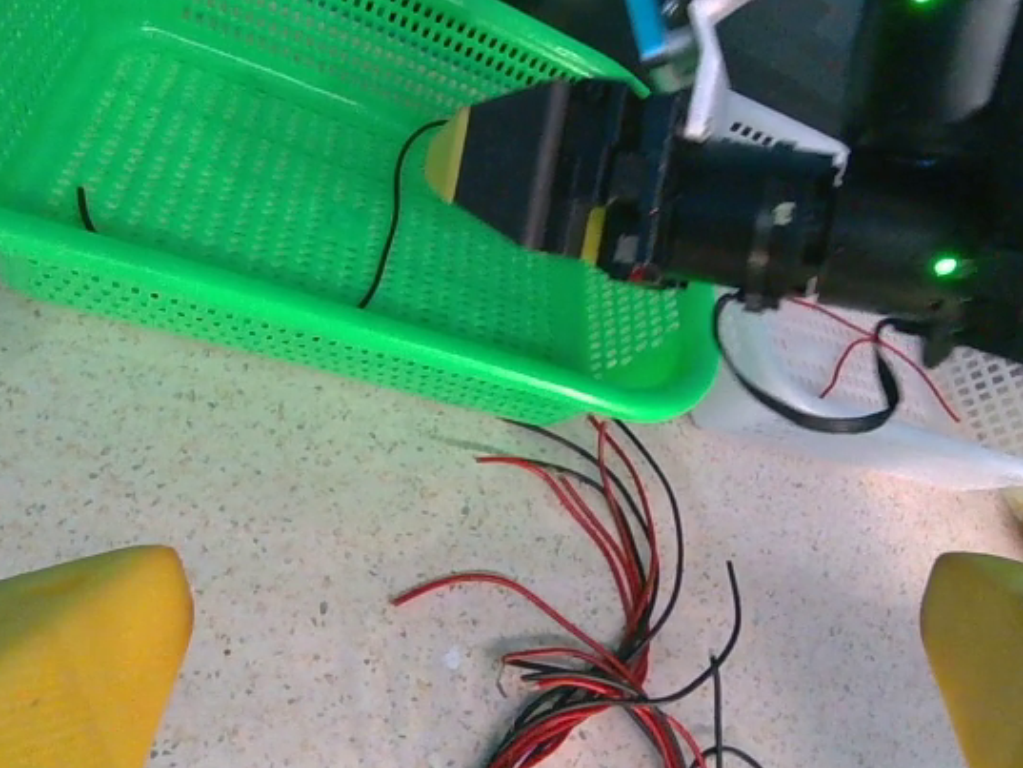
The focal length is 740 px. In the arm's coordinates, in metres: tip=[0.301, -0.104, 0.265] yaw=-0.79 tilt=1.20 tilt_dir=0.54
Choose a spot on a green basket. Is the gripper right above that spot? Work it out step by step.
Green basket: pixel (168, 42)
Where the gripper would land: below the picture
Offset right in the picture ≈ -0.119 m
Offset up in the picture ≈ 0.357 m
Picture right, in the arm's axes = (cos(yaw), sin(yaw)) = (cos(-0.79), sin(-0.79)) = (0.704, -0.710)
Picture up, in the arm's axes = (-sin(yaw), cos(yaw)) = (0.710, 0.704)
Move = offset right × picture right + offset up × picture up = -0.119 × (0.704, -0.710) + 0.357 × (0.710, 0.704) = (0.170, 0.336) m
New position = tip + move = (0.301, -0.104) + (0.170, 0.336) = (0.471, 0.232) m
Length of the move = √(0.170² + 0.336²) = 0.377 m
Lined up (within 0.02 m)? 0.377 ≥ 0.02, so no
